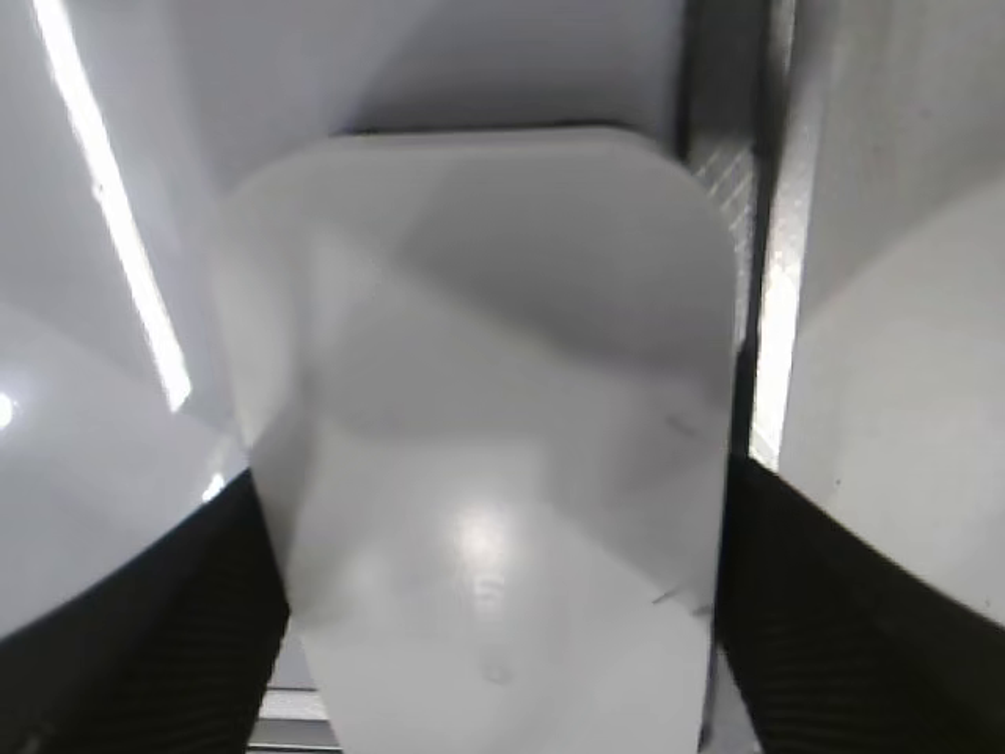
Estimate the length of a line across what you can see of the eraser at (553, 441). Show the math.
Actual span ≈ 5.9 cm
Edge pixels: (259, 441), (726, 441)
Span in the image = 726 − 259 = 467 px
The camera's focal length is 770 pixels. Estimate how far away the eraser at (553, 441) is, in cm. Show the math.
Depth = focal length × actual span ÷ span in the image = 770 × 5.9 ÷ 467 = 9.7 cm
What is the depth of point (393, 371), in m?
0.095
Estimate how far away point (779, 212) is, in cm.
11.3
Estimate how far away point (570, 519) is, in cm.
10.2
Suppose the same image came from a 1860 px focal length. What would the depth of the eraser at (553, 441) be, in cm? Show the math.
Depth = focal length × actual span ÷ span in the image = 1860 × 5.9 ÷ 467 = 23.5 cm
